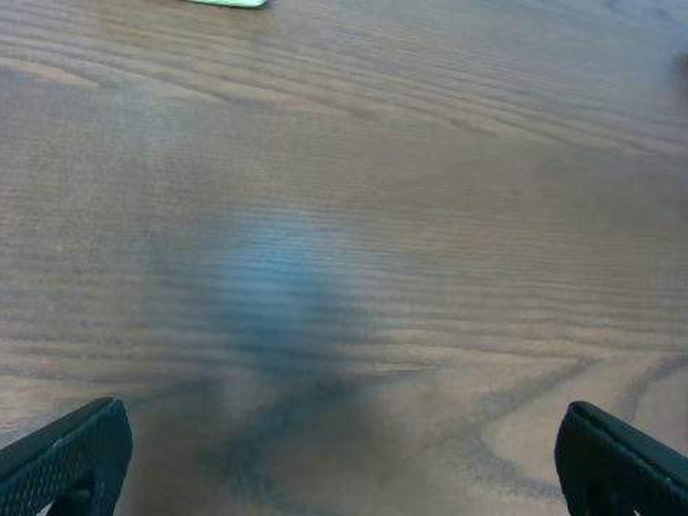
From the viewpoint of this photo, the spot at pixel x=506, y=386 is 9.6 in away.
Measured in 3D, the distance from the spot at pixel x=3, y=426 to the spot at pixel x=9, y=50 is 8.7 in.
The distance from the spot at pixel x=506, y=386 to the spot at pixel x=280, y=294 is 5.0 in.
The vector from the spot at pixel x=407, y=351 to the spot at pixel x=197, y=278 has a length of 4.4 in.
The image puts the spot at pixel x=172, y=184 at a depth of 10.0 in.
